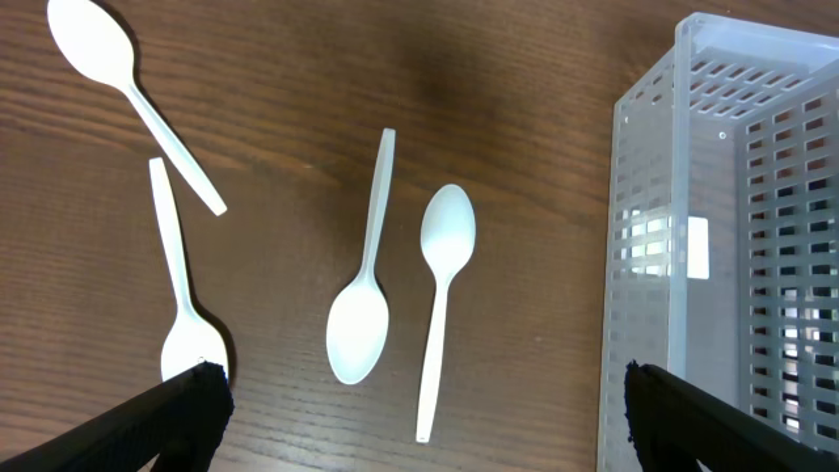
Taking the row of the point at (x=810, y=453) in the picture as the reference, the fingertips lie above it.
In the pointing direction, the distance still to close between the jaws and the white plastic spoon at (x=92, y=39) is 0.232 metres.
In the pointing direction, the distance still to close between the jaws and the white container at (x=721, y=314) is 0.182 metres.
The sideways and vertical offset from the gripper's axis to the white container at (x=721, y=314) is 0.219 metres to the right and 0.114 metres down.
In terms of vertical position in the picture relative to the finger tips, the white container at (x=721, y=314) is further up.
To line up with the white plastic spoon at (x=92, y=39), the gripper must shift left.
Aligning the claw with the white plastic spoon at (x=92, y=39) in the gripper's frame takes 0.216 metres to the left and 0.067 metres up.
